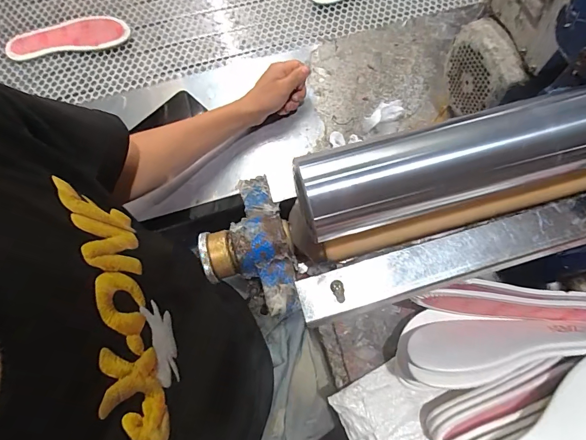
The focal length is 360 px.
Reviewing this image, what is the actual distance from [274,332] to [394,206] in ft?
1.385

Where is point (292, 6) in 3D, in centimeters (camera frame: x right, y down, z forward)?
(0.1, -45.4, 75.9)

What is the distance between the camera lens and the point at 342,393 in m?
0.459

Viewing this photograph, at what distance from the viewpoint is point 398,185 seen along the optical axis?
214 mm

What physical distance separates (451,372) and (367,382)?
123 mm

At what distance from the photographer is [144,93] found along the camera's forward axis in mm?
684

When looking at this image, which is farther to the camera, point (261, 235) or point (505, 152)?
point (261, 235)

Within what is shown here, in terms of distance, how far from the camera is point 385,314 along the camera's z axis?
494mm

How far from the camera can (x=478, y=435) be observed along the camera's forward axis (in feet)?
1.300

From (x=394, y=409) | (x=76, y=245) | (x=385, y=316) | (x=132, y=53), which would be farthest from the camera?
(x=132, y=53)

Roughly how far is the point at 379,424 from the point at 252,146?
1.471ft

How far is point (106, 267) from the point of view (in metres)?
0.259

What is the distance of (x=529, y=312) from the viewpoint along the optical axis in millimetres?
424

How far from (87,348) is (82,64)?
0.696m

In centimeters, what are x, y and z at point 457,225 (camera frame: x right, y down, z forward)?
(13.0, 0.4, 27.7)

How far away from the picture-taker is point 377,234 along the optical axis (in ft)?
0.853

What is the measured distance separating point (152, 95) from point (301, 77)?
0.288 meters

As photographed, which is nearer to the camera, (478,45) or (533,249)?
(533,249)

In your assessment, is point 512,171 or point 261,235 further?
point 261,235

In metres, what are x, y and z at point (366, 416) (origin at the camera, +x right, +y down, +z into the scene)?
(0.092, 0.240, 0.443)

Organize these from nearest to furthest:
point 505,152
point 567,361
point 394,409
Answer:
point 505,152 → point 567,361 → point 394,409

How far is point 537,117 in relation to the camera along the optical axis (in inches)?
8.44

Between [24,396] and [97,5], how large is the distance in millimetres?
841
